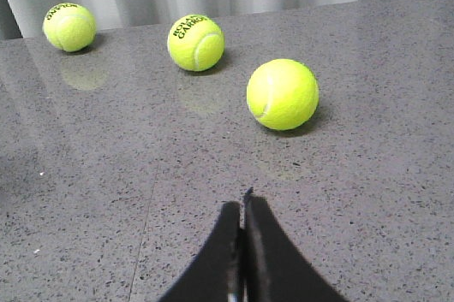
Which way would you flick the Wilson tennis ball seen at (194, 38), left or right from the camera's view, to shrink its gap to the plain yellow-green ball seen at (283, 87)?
right

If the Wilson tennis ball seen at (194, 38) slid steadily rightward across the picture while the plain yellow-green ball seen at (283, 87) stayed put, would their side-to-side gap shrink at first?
yes

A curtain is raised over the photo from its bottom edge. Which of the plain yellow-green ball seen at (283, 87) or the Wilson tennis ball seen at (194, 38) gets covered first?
the plain yellow-green ball

